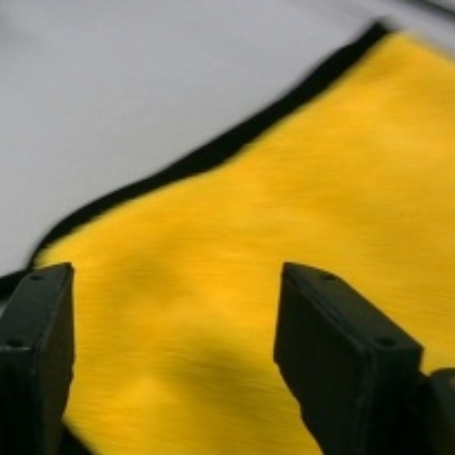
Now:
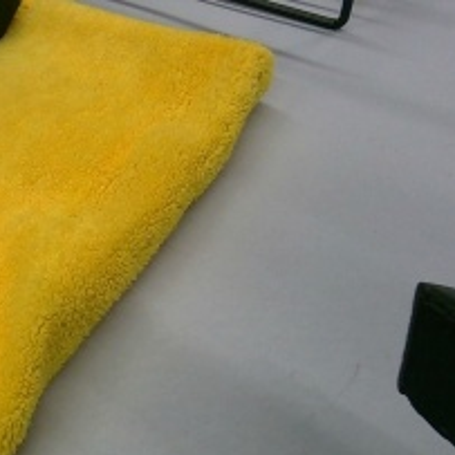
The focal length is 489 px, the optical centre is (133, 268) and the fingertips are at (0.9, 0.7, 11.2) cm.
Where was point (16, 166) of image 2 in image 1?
[428, 288]
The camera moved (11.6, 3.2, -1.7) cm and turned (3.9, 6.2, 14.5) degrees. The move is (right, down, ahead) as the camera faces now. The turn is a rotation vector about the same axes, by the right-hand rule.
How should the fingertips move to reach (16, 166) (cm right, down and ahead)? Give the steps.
Same point in image 1: (428, 288)
Lens distortion: small
Without the rotation = (428, 288) rotated by (-3.9, -6.2, -14.5) degrees = (360, 255)
Shift in x = 360 − 16 = 344 px
Pixels from centre = 360 − 133 = 227 px
Depth = (focal length × move right − pixels from centre × move ahead) ÷ shift = (489 × 11.6 − 227 × (-1.7)) ÷ 344 = (5672.4 − (-385.9)) ÷ 344 = 6058.3 ÷ 344 = 17.6 cm
Right of the camera = (x − centre x) × depth ÷ focal length = (16 − 133) × 17.6 ÷ 489 = -4.2 cm
Down from the camera = (y − centre y) × depth ÷ focal length = (166 − 268) × 17.6 ÷ 489 = -3.7 cm
From the fingertips = (right, down, depth) − fingertips = (-4.2, -3.7, 17.6) − (0.9, 0.7, 11.2) = (-5.1, -4.4, 6.4) cm
Between the fingers? no
